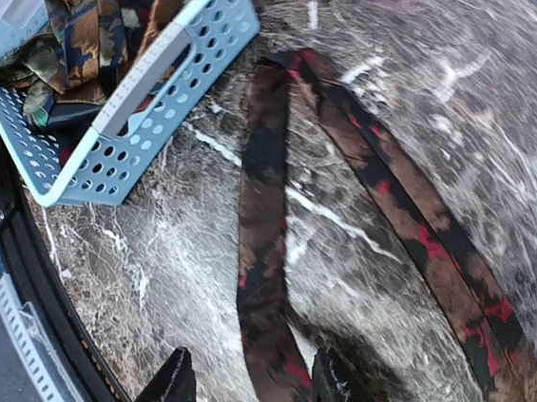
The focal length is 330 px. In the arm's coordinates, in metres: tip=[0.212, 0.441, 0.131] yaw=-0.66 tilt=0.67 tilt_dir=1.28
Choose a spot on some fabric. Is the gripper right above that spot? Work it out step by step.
Fabric: at (477, 310)
Where the gripper would land: (303, 305)
Gap right in the image ≈ 0.117 m
Gap up in the image ≈ -0.008 m
Image right, in the arm's axes = (cos(yaw), sin(yaw)) = (cos(-0.66), sin(-0.66)) = (0.790, -0.613)
Image up, in the arm's axes = (-sin(yaw), cos(yaw)) = (0.613, 0.790)
Move = gap right × image right + gap up × image up = 0.117 × (0.790, -0.613) + (-0.008) × (0.613, 0.790) = (0.088, -0.078) m
Target = tip + move = (0.212, 0.441) + (0.088, -0.078) = (0.300, 0.363) m
Distance to move = √(0.088² + (-0.078)²) = 0.118 m
Lined up (within 0.02 m)? 0.118 ≥ 0.02, so no
